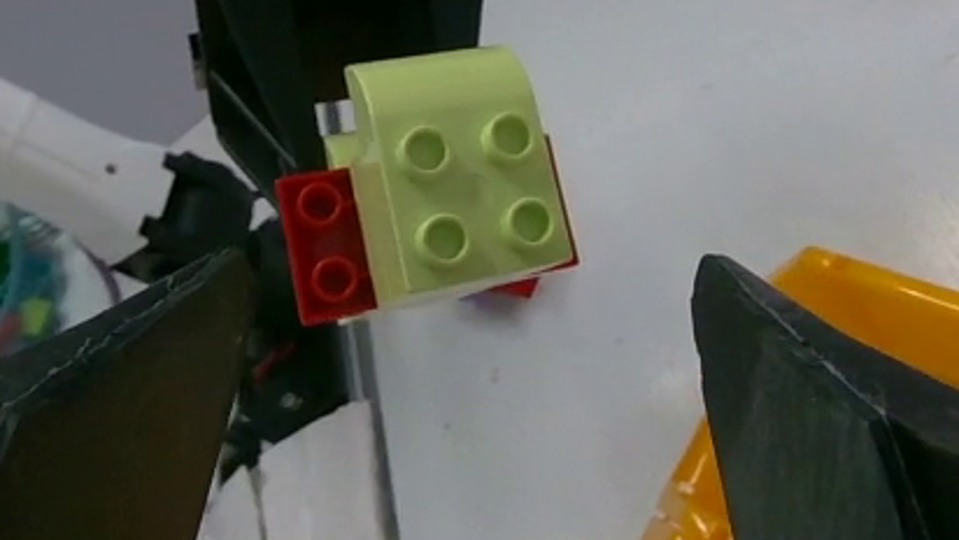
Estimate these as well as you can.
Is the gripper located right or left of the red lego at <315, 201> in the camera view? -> Right.
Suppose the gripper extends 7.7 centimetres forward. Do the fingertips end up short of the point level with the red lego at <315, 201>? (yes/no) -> No.
